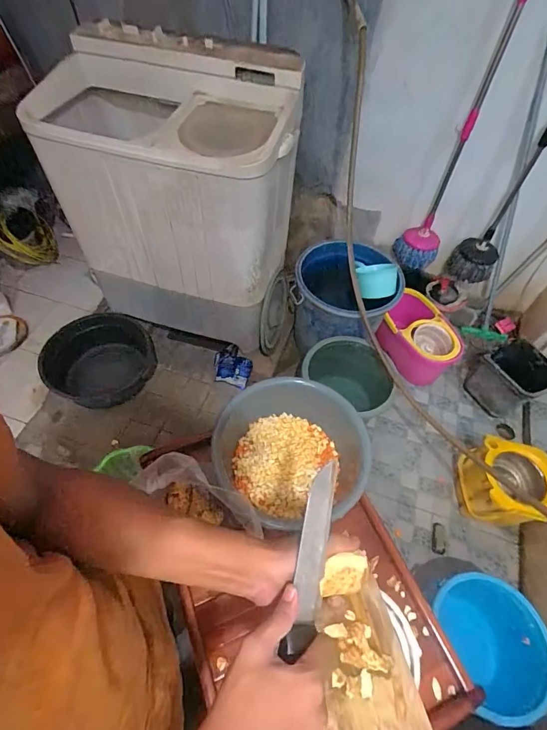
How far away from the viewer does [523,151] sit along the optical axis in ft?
4.951

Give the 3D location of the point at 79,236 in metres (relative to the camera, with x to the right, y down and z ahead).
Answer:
(-0.643, -0.425, 1.263)

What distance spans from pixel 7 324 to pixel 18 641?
5.570 feet

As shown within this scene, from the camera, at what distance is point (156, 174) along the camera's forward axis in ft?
3.251

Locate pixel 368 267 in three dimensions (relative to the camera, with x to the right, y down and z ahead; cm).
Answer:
(39.7, -40.7, 159.3)

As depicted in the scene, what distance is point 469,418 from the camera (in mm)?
1672

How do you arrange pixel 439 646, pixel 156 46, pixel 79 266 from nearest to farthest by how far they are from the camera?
pixel 439 646 → pixel 156 46 → pixel 79 266

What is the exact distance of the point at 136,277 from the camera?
1339mm

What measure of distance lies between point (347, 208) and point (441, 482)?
125.5 cm

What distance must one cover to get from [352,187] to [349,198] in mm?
76

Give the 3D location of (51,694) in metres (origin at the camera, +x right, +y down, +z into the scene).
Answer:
(-0.145, 0.216, 0.250)

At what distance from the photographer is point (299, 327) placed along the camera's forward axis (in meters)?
1.566

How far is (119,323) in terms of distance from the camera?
1.628 m

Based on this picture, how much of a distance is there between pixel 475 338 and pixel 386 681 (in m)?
1.699

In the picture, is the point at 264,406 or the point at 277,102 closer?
the point at 264,406

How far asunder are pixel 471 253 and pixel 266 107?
3.392 feet

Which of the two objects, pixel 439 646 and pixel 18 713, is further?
pixel 439 646

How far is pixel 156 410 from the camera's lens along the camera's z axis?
1.566 metres

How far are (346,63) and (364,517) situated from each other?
170.9 cm

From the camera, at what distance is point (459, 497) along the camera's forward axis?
1431mm

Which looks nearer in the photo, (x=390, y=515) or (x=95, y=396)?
(x=390, y=515)

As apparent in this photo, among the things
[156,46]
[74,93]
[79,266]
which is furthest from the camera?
[79,266]

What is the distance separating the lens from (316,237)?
74.58 inches
